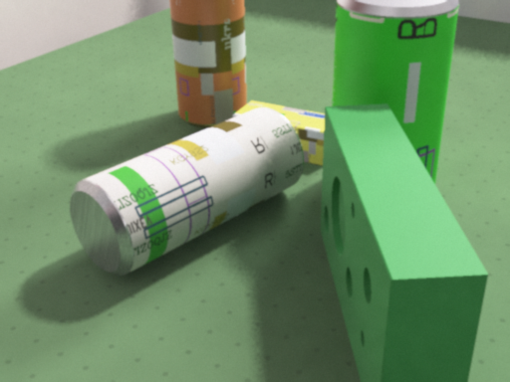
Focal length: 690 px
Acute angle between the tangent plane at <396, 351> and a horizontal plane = 90 deg
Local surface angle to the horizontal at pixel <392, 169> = 0 deg
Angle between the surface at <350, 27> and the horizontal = 90 deg
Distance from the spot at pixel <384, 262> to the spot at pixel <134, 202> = 144mm
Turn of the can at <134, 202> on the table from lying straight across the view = 45 deg
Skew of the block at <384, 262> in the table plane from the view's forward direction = 3 deg
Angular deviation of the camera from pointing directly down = 60 deg
